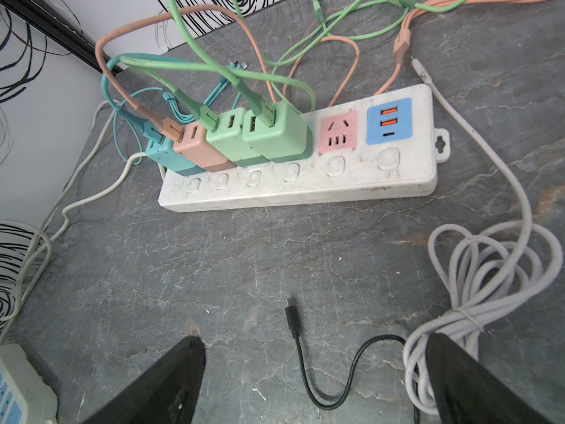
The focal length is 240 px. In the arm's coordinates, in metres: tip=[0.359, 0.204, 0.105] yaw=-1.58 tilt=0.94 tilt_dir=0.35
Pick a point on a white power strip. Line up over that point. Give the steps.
White power strip: at (298, 172)
Going straight down, the gripper lands at: (370, 333)
Error right in the image ≈ -0.046 m
Error up in the image ≈ 0.119 m
Image right, in the arm's axes = (cos(yaw), sin(yaw)) = (cos(-1.58), sin(-1.58)) = (-0.009, -1.000)
Image up, in the arm's axes = (-sin(yaw), cos(yaw)) = (1.000, -0.009)
Move = error right * image right + error up * image up = -0.046 * (-0.009, -1.000) + 0.119 * (1.000, -0.009) = (0.119, 0.045) m
Goal = tip + move = (0.359, 0.204) + (0.119, 0.045) = (0.478, 0.249) m
Distance to move = sqrt(0.119^2 + 0.045^2) = 0.127 m
Lined up before moving (within 0.02 m)? 0.127 >= 0.02, so no
